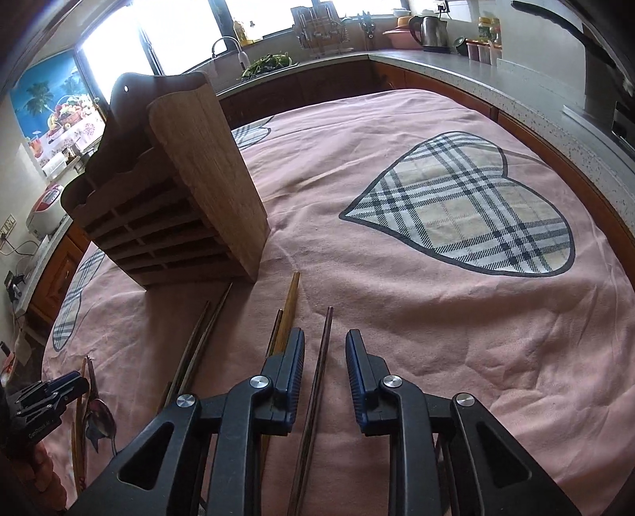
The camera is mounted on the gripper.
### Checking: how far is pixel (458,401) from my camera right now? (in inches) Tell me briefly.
The z-distance from the camera to pixel (458,401) is 2.5 in.

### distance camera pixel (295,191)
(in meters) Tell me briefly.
The camera is separated from pixel (295,191) by 0.227 m.

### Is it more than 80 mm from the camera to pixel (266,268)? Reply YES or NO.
YES

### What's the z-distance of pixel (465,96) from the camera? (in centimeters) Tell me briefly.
Measured from the camera, pixel (465,96) is 31.0 cm away.

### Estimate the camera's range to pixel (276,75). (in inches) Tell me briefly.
Relative to the camera, pixel (276,75) sits at a depth of 34.0 in.

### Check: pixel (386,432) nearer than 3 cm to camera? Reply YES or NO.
NO

